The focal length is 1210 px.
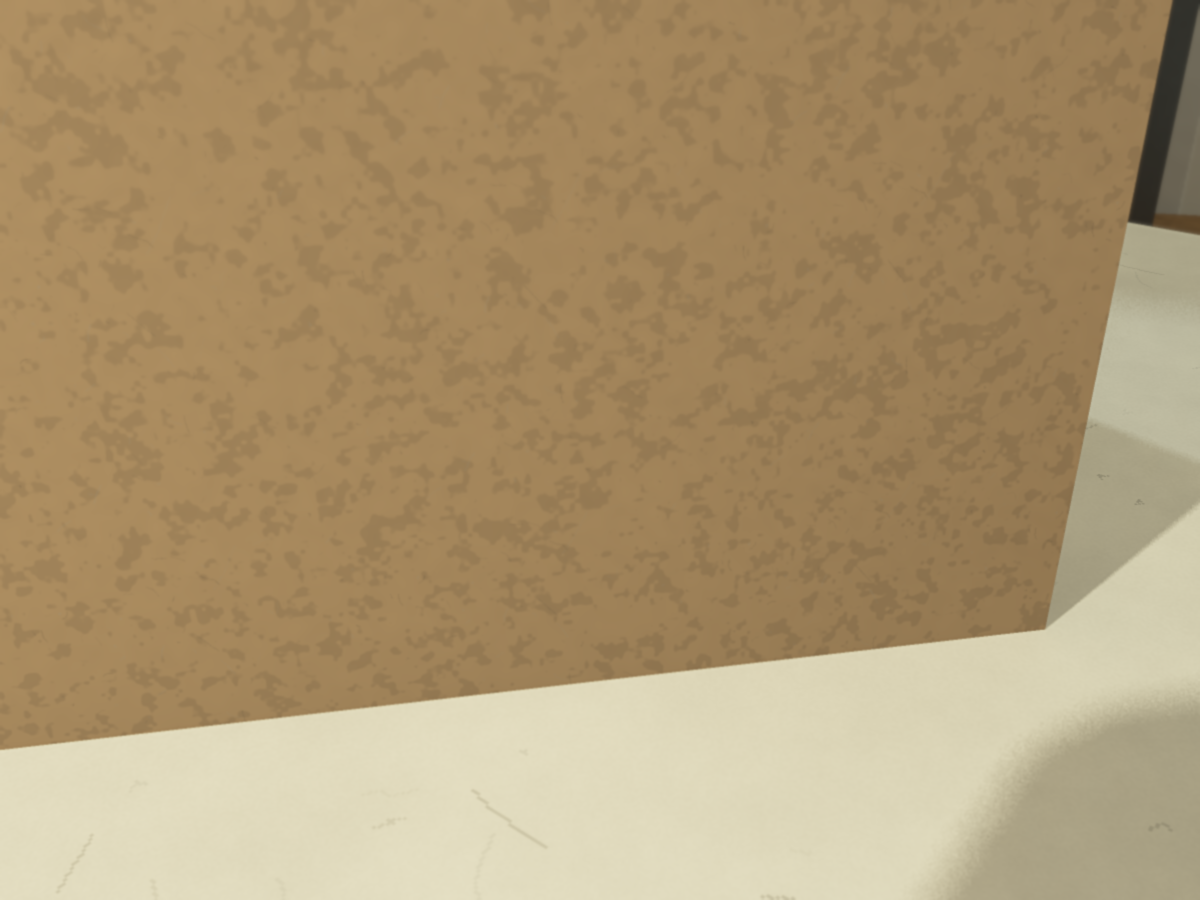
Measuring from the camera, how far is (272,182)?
7.44 inches

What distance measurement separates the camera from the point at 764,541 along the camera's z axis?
0.24 metres

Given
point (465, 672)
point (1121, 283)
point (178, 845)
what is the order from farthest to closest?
1. point (1121, 283)
2. point (465, 672)
3. point (178, 845)

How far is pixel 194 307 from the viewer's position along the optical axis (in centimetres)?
19.6

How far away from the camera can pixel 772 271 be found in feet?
0.69

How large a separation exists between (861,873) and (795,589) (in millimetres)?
60

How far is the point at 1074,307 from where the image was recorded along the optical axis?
0.732 ft

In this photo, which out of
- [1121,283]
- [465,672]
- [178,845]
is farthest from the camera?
[1121,283]

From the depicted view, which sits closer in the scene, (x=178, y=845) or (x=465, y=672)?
(x=178, y=845)

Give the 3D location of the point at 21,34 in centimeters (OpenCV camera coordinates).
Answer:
(-8.3, -6.0, 17.3)

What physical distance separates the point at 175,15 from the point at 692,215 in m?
0.09

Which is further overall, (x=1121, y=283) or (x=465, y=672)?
(x=1121, y=283)

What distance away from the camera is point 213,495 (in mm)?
213

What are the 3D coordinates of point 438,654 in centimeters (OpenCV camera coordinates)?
(-3.2, 4.0, 23.7)

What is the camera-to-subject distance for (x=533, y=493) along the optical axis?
0.22 m

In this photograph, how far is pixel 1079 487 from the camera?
1.026ft

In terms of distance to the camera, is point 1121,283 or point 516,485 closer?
point 516,485

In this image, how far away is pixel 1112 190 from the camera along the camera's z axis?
0.21 m

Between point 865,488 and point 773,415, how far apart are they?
26mm

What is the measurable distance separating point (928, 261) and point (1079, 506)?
0.12 metres

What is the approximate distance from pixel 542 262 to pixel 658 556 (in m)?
0.07

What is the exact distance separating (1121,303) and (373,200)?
320 mm

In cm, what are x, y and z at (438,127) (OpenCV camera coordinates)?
(-2.5, -5.1, 18.9)
